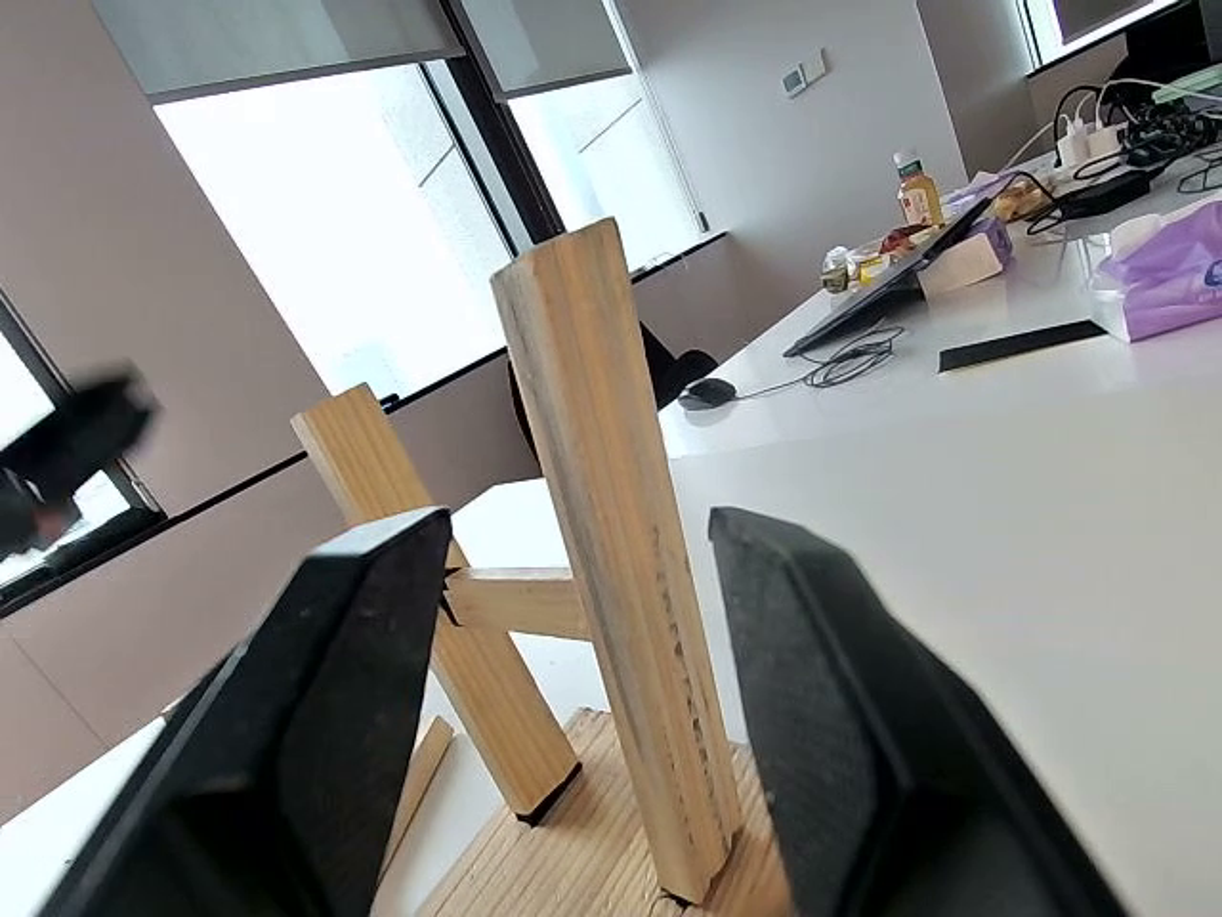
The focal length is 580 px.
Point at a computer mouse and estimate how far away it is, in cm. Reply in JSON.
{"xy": [711, 392], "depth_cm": 86.7}
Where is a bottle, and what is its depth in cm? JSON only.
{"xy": [919, 191], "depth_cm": 112.7}
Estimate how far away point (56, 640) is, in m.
1.17
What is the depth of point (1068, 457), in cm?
36.1
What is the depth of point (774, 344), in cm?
106.4
